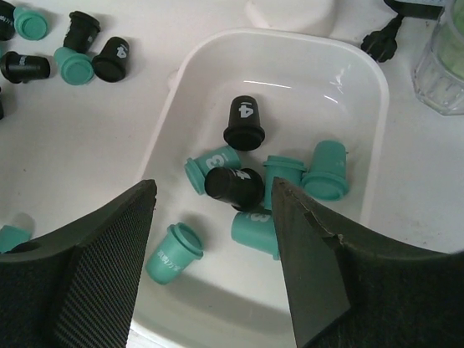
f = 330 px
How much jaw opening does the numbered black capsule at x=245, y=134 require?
3.0 cm
